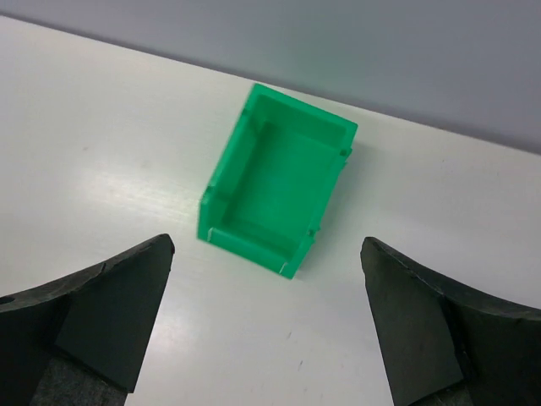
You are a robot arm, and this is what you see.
The distance from the fingertips to the green bin at 279,186 is 271 mm.
